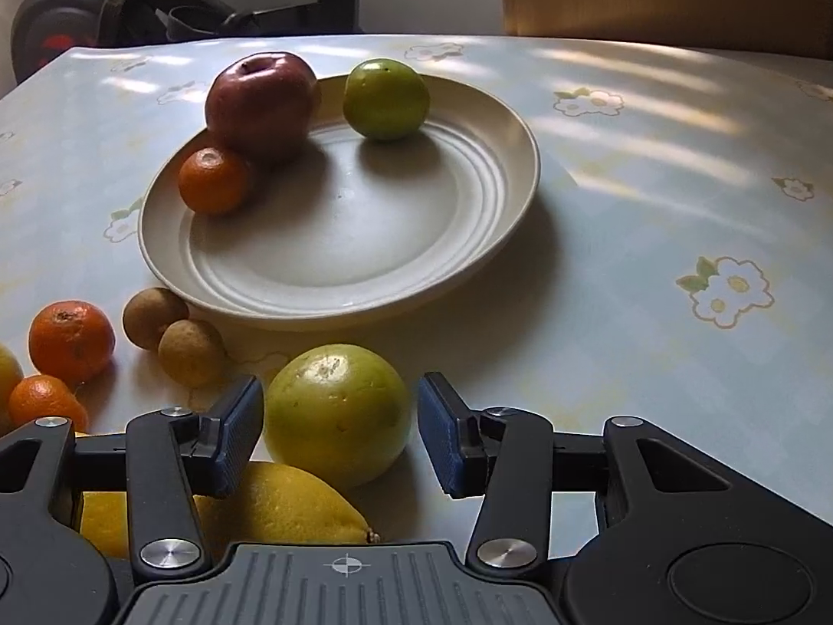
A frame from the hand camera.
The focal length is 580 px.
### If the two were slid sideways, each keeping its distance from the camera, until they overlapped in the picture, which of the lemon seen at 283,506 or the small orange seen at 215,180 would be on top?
The lemon.

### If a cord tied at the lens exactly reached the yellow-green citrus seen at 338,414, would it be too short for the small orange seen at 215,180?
Yes.

